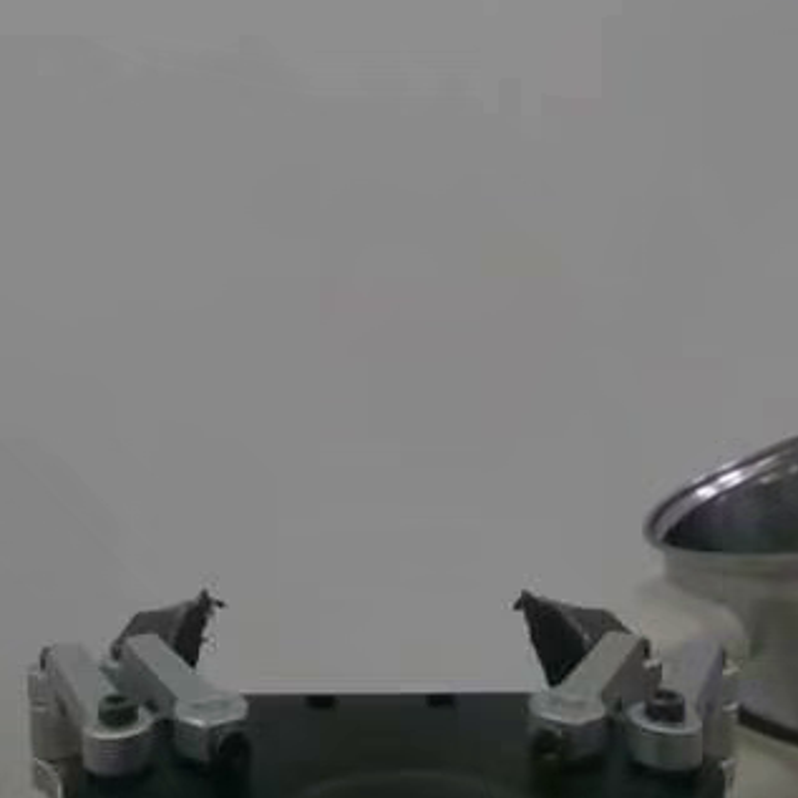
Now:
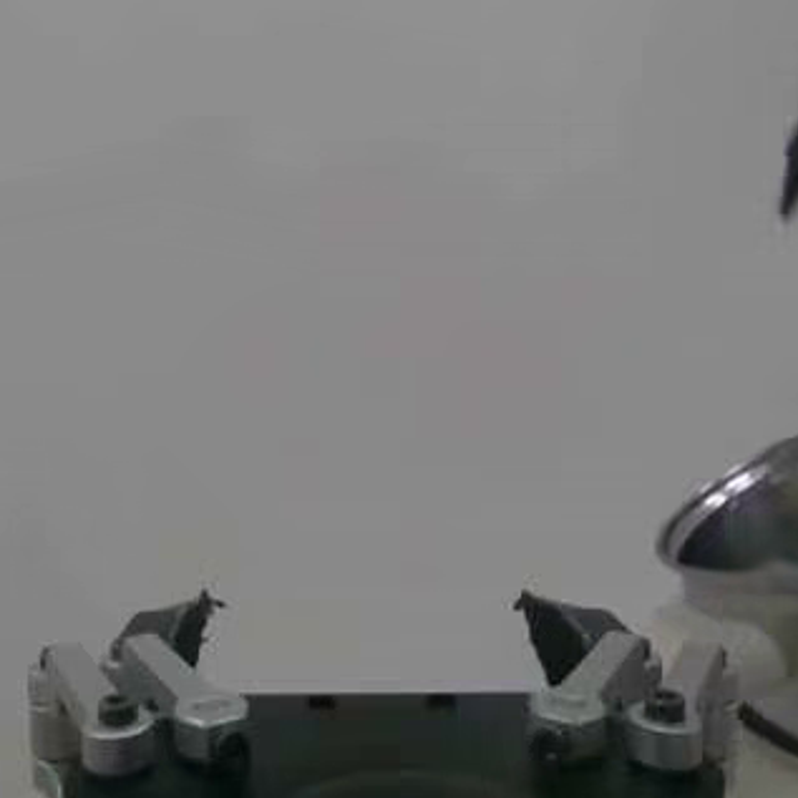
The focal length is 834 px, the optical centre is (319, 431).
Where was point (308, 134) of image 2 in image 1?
[357, 94]
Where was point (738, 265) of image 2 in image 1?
[758, 272]
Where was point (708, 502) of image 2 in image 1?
[699, 492]
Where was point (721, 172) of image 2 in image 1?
[753, 179]
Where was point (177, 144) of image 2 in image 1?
[228, 89]
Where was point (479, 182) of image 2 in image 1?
[518, 161]
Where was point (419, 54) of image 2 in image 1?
[474, 27]
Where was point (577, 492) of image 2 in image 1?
[574, 472]
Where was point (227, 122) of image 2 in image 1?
[279, 72]
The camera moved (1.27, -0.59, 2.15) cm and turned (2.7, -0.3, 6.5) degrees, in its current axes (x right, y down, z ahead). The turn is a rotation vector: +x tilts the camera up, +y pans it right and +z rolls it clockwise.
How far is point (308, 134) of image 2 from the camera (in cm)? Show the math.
Same point in image 1: (357, 94)
Lens distortion: small
Corrected for the turn = (357, 94) rotated by (-2.7, 0.3, -6.5) degrees = (325, 136)
Disparity in x = 325 - 308 = 17 px
Pixels from centre = 325 - 319 = 6 px
Depth = (focal length * move right - pixels from centre * move ahead) / disparity = (834 * 1.27 - 6 * 2.15) / 17 = (1059.18 - 12.9) / 17 = 1046.28 / 17 = 61.5 cm
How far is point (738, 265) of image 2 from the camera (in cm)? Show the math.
Same point in image 1: (758, 272)
Lens distortion: small
Corrected for the turn = (758, 272) rotated by (-2.7, 0.3, -6.5) degrees = (741, 264)
Disparity in x = 741 - 738 = 3 px, too small to triangulate
Depth by eye ~ 61.9 cm
